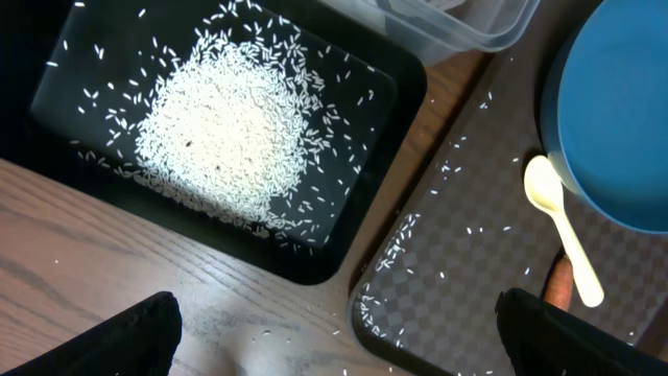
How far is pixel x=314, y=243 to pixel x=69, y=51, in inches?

9.3 inches

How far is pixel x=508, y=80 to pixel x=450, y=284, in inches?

7.3 inches

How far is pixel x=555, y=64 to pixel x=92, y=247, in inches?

15.7 inches

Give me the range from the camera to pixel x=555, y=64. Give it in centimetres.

26.7 centimetres

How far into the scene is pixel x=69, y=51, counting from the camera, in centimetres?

24.9 centimetres

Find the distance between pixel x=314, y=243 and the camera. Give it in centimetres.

28.7 centimetres

